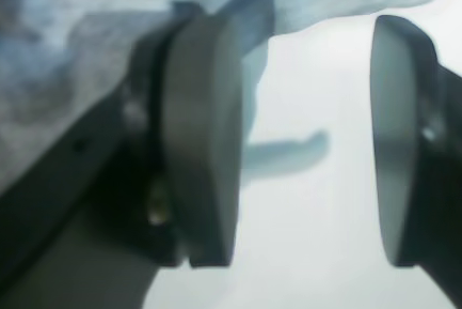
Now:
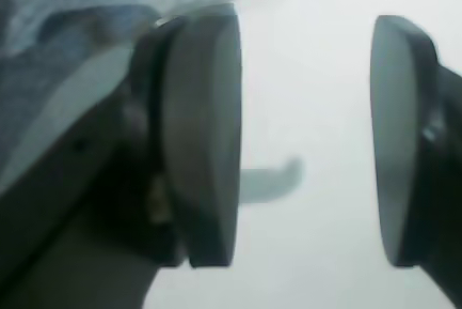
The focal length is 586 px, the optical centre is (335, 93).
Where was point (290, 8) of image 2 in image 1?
[453, 21]
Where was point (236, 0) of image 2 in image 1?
[408, 6]
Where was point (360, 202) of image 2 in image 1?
out of view
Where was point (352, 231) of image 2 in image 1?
hidden
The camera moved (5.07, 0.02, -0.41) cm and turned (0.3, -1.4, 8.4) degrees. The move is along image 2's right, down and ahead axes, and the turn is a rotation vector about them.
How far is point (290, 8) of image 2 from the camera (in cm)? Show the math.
Match in image 1: (453, 21)
Lens distortion: small
Without the rotation = (453, 21) rotated by (-0.3, 1.4, -8.4) degrees = (456, 6)
Shift in x = 456 - 290 = 166 px
Pixels from centre = 456 - 335 = 121 px
Depth = (focal length * move right - pixels from centre * move ahead) / shift = (586 * 5.07 - 121 * (-0.41)) / 166 = (2971.02 - (-49.61)) / 166 = 3020.63 / 166 = 18.2 cm
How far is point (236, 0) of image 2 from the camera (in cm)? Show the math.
Match in image 1: (408, 6)
Lens distortion: small
Without the rotation = (408, 6) rotated by (-0.3, 1.4, -8.4) degrees = (409, -2)
Shift in x = 409 - 236 = 173 px
Pixels from centre = 409 - 335 = 74 px
Depth = (focal length * move right - pixels from centre * move ahead) / shift = (586 * 5.07 - 74 * (-0.41)) / 173 = (2971.02 - (-30.34)) / 173 = 3001.36 / 173 = 17.3 cm
